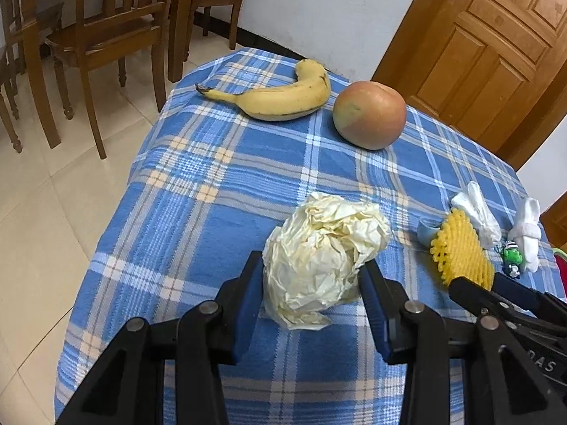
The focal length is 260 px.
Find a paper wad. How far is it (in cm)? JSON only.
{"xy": [323, 259], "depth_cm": 9.5}
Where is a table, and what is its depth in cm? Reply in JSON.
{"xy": [184, 183], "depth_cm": 15.8}
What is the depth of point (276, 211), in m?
0.172
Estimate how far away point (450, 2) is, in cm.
102.2
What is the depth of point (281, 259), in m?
0.095
